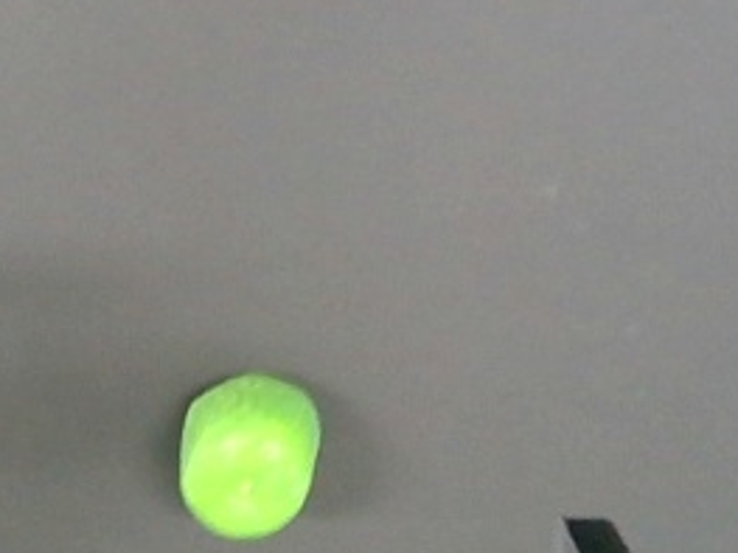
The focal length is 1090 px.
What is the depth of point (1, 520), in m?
0.599
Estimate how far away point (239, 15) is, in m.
0.540
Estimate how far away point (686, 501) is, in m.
0.590
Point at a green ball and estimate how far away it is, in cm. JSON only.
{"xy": [253, 425], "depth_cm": 52.7}
